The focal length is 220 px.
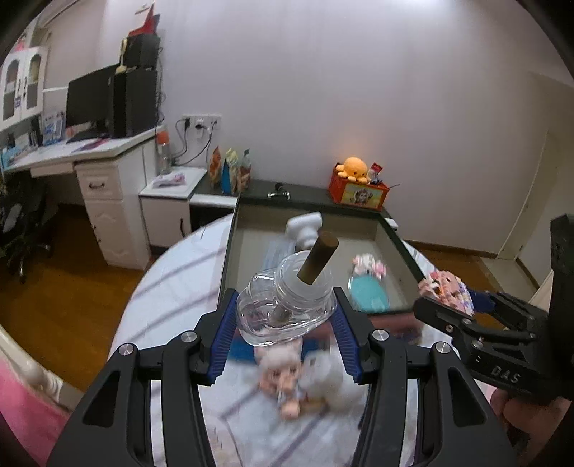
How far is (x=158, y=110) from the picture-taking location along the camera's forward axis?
1.03 m

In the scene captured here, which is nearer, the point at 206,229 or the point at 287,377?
the point at 287,377

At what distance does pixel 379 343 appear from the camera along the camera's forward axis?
69mm

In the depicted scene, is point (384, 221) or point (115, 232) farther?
point (115, 232)

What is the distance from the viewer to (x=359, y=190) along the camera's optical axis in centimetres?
120.3

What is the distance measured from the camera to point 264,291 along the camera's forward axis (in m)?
0.12

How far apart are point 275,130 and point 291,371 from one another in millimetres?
1266

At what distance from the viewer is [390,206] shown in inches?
59.63

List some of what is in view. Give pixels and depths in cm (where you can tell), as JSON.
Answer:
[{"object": "doll", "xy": [283, 381], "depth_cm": 16.2}, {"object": "clear glass bottle", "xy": [285, 309]}]

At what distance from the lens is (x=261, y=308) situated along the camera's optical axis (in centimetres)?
11.6

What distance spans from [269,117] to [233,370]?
1.26m

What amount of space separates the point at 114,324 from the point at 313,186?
1.42 metres

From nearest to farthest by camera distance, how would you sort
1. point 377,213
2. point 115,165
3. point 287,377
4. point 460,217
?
1. point 287,377
2. point 377,213
3. point 115,165
4. point 460,217

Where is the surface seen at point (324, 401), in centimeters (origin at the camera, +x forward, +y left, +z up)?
(16.8, -4.2, -15.9)

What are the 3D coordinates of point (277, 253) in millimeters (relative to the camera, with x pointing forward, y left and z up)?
(259, 5, -20)

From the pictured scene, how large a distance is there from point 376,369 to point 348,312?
0.03m

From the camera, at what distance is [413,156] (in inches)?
50.66

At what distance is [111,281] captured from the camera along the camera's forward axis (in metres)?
0.99
